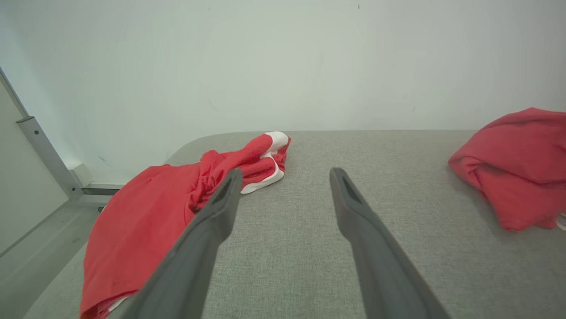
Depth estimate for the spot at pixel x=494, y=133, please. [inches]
about 10.0 inches
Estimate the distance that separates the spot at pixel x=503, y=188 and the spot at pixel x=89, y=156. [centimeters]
about 109.5 centimeters
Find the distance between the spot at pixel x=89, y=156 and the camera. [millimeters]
about 761 millimeters
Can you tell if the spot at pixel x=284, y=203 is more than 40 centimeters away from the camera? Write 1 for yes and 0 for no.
0
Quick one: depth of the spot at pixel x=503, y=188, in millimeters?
about 216 millimeters
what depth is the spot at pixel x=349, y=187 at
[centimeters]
about 9.6 centimeters
